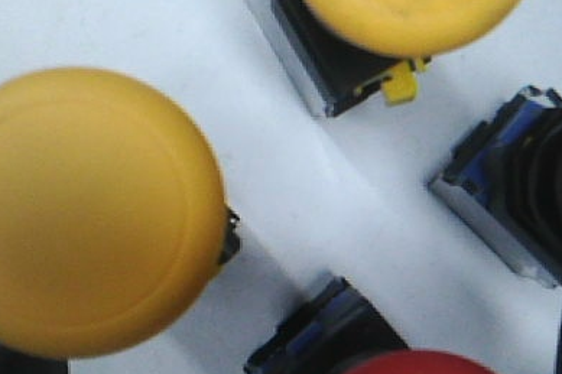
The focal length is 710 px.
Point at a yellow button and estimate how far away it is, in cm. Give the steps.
Location: (74, 210)
Edge pixels: (52, 69), (94, 354)
Apparent size = √((94 - 52)² + (354 - 69)²) = 288 px
Real size ≈ 3.7 cm
Depth = focal length × real size / apparent size = 710 × 3.7 / 288 = 9.1 cm
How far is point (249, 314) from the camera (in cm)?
16.8
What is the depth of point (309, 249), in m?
0.170
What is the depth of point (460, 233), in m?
0.174
